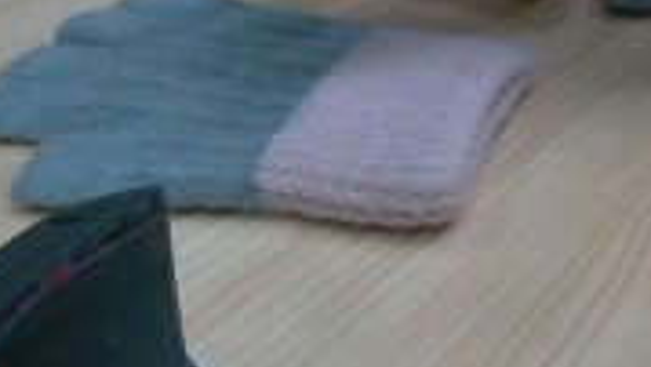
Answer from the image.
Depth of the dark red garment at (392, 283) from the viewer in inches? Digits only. not in frame
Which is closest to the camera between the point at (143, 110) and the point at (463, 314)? point at (463, 314)
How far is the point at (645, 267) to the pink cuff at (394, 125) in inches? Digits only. 3.0
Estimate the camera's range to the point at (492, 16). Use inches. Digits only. 11.2
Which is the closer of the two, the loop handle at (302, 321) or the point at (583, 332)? not found
